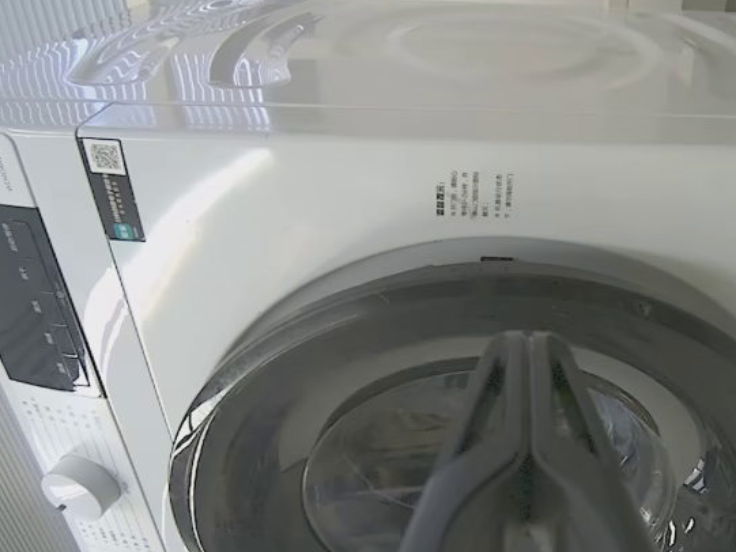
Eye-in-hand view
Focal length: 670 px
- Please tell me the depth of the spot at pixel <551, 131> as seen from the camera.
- approx. 36.2 centimeters
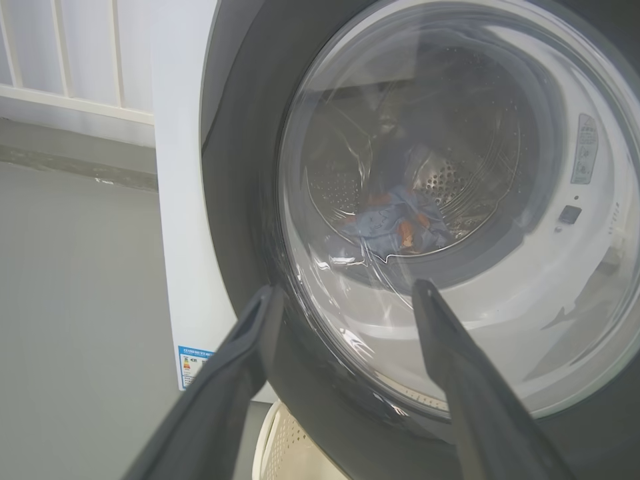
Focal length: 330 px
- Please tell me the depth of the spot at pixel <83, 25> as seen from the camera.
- approx. 85.6 centimeters
